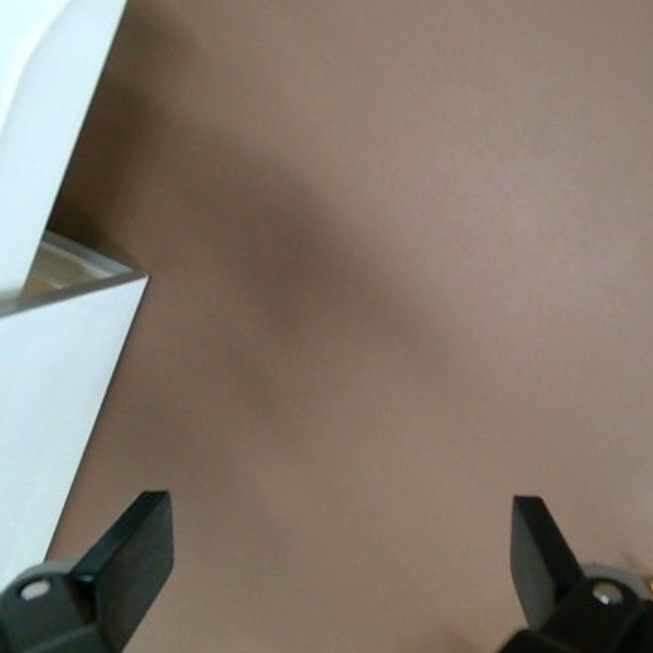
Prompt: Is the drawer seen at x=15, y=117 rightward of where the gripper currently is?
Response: no

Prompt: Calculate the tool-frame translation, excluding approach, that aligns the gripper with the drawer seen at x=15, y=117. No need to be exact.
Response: 16 cm left, 13 cm up

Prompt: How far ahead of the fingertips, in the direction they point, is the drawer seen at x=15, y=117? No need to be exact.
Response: 12 cm

